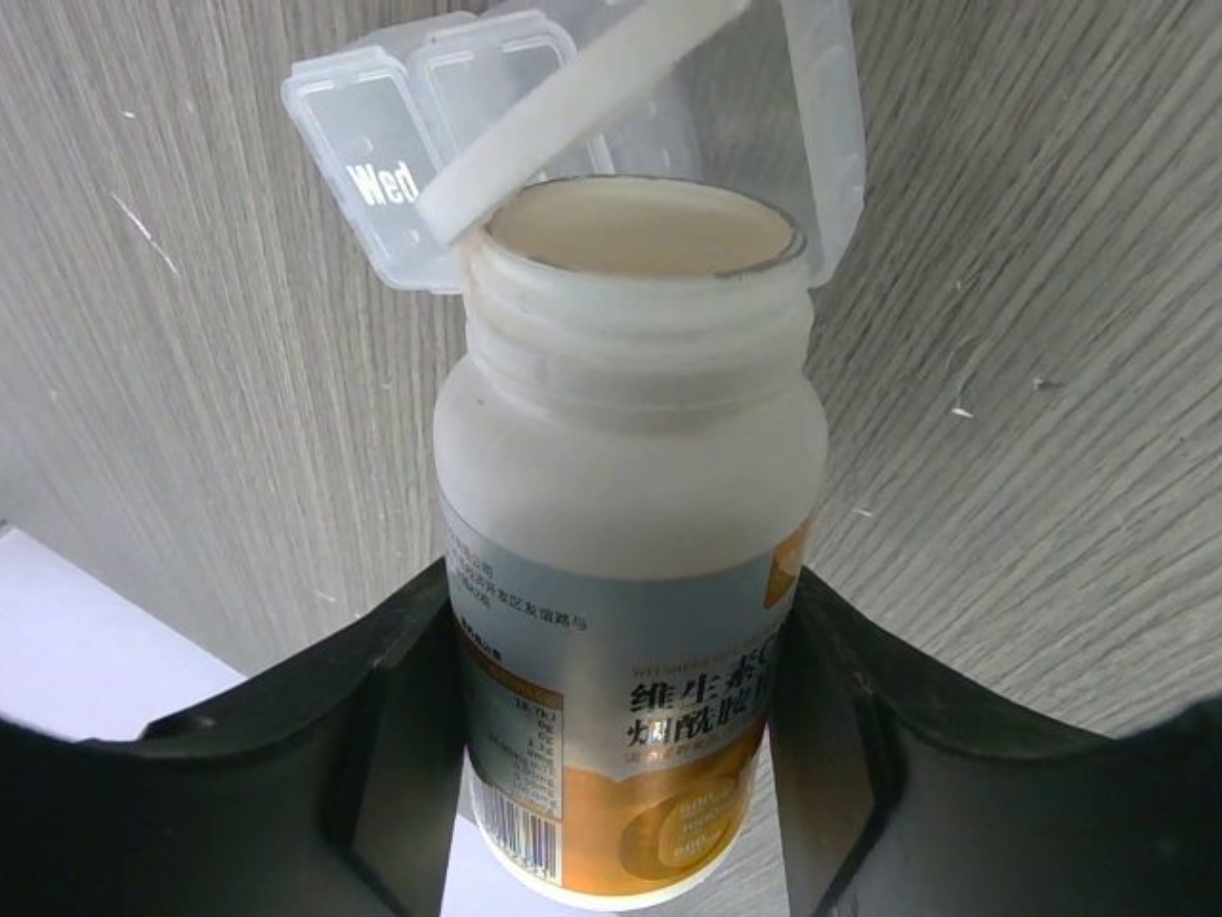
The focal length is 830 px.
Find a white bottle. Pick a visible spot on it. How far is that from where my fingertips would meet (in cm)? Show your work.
Where the fingertips would meet: at (611, 562), depth ≈ 14.9 cm
White bottle: at (627, 419), depth ≈ 8.4 cm
Ahead = object depth - fingertip depth = 8.4 - 14.9 = -6.5 cm
Right of the fingertips ≈ 0.3 cm
Down from the fingertips ≈ -2.3 cm
Distance = √(ahead² + right² + down²) = √((-6.5)² + 0.3² + (-2.3)²) = 6.9 cm
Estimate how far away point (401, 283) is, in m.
0.149
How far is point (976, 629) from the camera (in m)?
0.177
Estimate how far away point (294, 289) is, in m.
0.210
